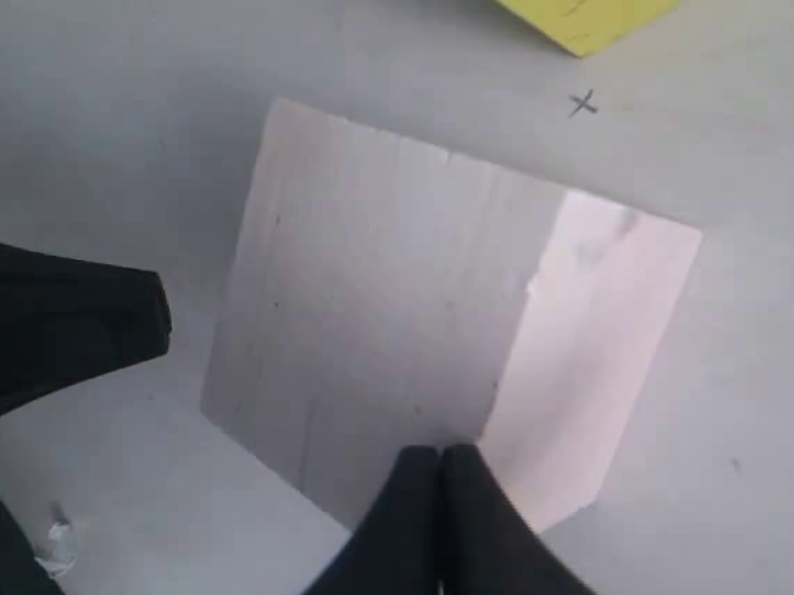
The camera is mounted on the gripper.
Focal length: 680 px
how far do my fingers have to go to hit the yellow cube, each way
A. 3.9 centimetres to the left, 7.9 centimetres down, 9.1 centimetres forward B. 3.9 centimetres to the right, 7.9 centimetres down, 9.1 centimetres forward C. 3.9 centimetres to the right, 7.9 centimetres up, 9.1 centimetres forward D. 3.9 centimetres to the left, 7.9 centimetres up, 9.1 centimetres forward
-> C
